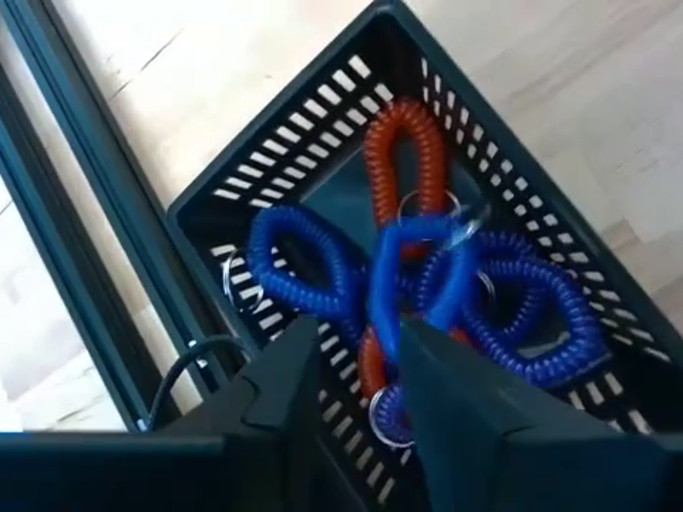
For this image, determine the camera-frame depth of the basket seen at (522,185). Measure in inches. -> About 5.7 in
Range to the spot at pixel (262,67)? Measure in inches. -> About 8.5 in
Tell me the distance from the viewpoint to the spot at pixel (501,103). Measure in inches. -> About 7.2 in
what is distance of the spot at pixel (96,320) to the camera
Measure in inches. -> About 9.6 in
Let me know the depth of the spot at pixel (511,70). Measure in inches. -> About 7.1 in
